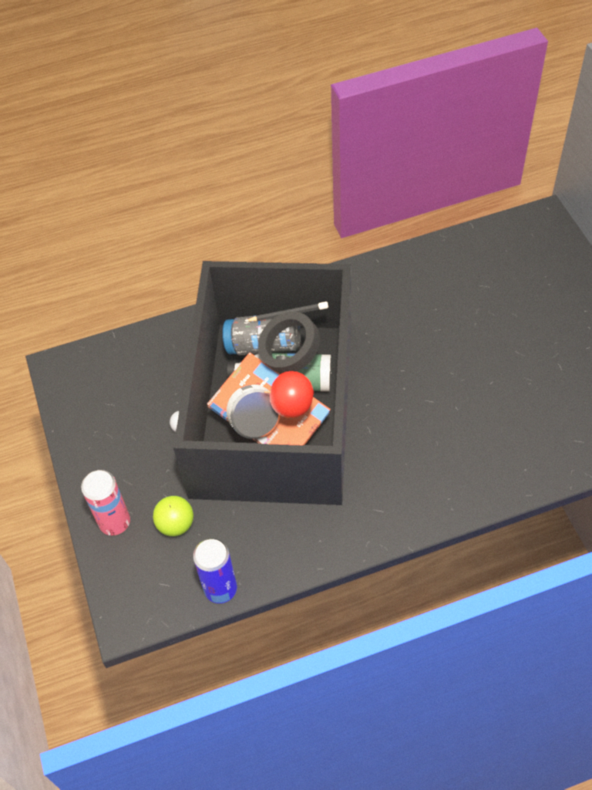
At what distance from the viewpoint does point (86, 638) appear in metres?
2.396

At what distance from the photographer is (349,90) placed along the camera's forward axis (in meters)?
2.625

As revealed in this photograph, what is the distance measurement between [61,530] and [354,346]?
1.093 m

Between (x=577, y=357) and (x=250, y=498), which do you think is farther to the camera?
(x=577, y=357)

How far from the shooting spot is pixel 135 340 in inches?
73.94

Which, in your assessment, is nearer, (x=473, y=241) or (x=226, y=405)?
(x=226, y=405)

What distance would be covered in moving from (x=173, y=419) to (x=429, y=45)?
7.621 feet

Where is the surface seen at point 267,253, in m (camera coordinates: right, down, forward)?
(-0.086, -0.430, 3.043)

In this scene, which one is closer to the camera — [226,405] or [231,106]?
[226,405]

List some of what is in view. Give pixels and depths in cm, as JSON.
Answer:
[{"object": "pencil", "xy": [297, 310], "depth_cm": 172.6}]

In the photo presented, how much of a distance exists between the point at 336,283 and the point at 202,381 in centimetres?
29.3

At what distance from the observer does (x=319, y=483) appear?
1.609m

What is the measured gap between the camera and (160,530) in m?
1.621

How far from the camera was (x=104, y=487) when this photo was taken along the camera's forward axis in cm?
155.5

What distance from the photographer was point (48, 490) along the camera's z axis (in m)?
2.625

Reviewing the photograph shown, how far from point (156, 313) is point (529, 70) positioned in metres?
1.256

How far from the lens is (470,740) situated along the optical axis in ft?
4.688

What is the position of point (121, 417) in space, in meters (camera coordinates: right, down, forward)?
(-0.311, 0.041, 1.784)
